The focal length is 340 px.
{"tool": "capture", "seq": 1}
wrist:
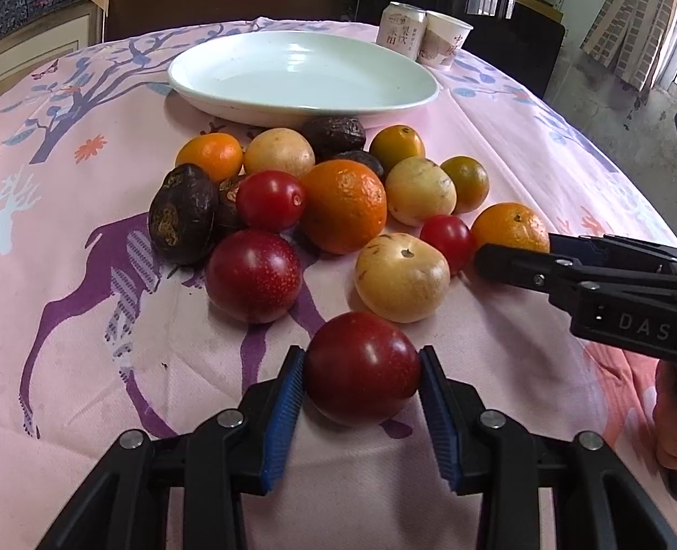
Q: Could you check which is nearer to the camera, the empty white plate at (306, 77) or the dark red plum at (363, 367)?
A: The dark red plum
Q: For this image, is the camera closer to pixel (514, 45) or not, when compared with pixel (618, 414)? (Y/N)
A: N
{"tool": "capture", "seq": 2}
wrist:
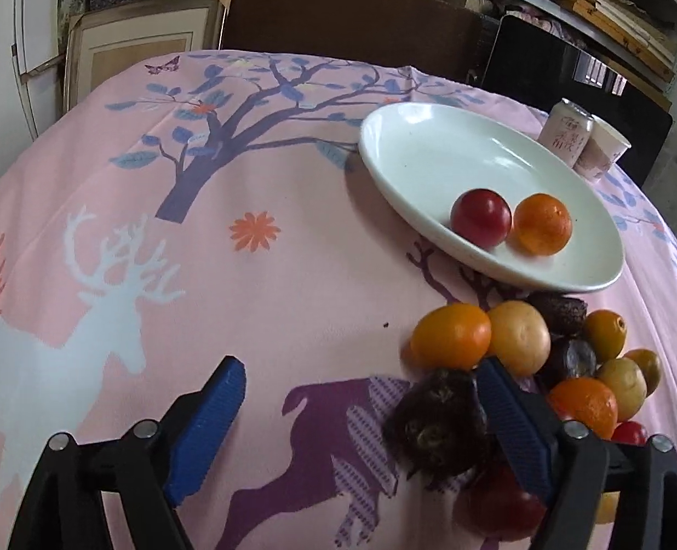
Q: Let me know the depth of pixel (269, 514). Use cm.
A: 11.0 centimeters
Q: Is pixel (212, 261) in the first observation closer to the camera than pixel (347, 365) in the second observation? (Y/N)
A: Y
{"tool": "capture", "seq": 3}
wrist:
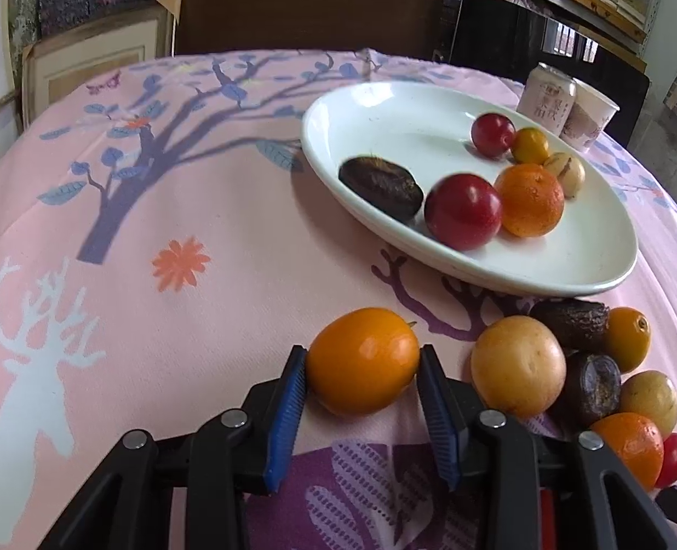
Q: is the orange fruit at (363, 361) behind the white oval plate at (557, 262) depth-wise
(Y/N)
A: N
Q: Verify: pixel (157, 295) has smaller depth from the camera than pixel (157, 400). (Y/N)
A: N
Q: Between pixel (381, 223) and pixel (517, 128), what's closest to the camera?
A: Pixel (381, 223)
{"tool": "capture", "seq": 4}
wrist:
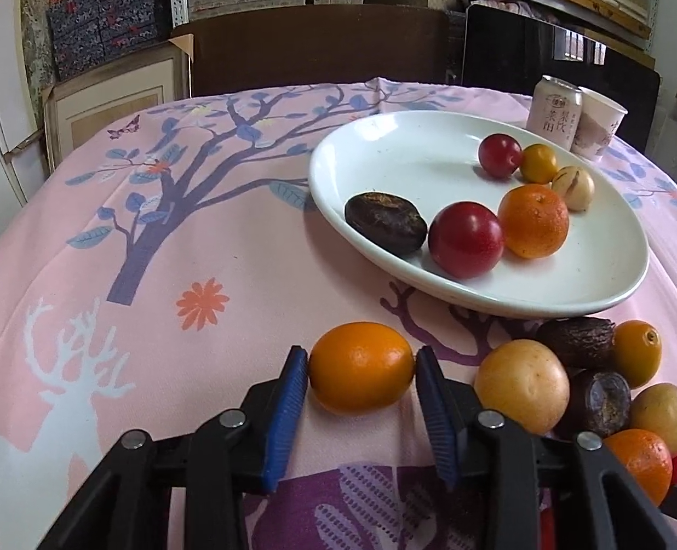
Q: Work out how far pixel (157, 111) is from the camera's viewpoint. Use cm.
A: 42.2 centimeters
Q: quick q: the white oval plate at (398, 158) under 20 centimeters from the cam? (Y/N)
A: N
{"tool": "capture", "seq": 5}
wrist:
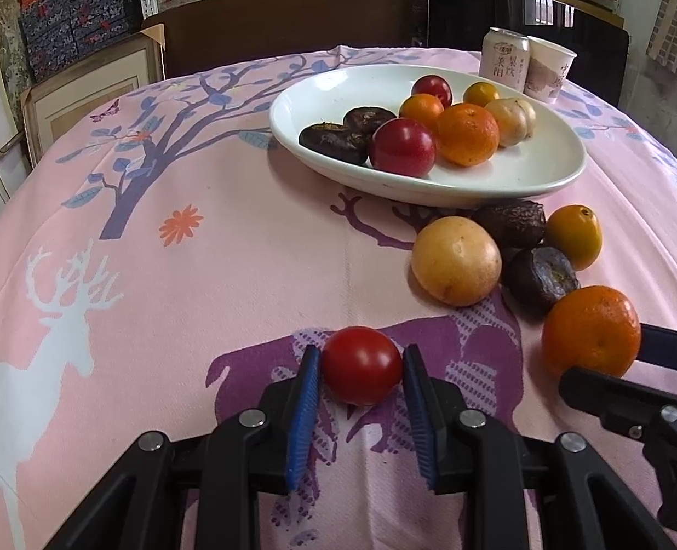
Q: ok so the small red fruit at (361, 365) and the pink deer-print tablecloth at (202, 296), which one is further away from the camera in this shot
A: The pink deer-print tablecloth
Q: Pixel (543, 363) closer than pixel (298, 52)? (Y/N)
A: Y
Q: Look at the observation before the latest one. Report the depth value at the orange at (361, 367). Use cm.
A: 11.5 centimeters
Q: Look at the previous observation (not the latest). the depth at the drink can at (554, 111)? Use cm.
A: 30.0 centimeters
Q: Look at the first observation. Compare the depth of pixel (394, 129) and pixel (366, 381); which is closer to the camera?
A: Pixel (366, 381)
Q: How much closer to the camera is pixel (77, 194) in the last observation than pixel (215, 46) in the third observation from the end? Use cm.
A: 57.5 centimeters
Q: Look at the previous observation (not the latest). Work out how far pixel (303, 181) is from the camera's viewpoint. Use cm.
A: 26.0 centimeters
